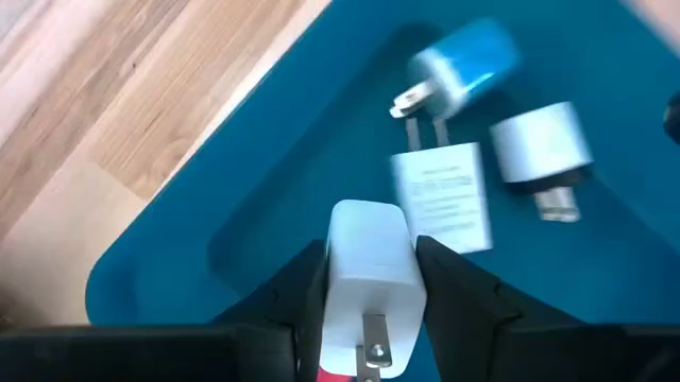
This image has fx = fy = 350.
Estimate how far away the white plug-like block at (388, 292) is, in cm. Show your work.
Actual size ≈ 2.5 cm
Opposite edges: (327, 288), (427, 295)
Size in pixels = √((427 - 327)² + (295 - 288)²) = 100 px
Depth = focal length × actual size / size in pixels = 350 × 2.5 / 100 = 8.8 cm
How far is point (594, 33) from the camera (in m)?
0.120
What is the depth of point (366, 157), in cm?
17.3
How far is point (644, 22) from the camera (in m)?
0.109
